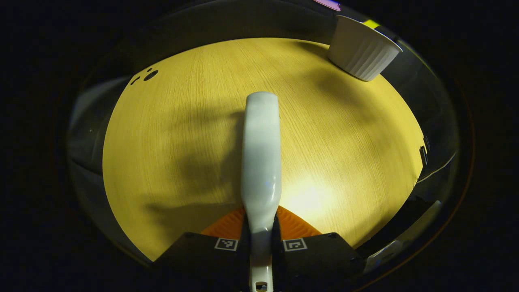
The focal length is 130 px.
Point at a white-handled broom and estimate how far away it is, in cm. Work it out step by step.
Location: (260, 154)
Opposite edges: (241, 191), (281, 191)
Size in pixels = 281 − 241 = 40 px
True size ≈ 3.5 cm
Distance = focal length × true size ÷ size in pixels = 130 × 3.5 ÷ 40 = 11.4 cm
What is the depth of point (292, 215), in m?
0.109
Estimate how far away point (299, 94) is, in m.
0.199
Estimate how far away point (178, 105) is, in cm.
18.6
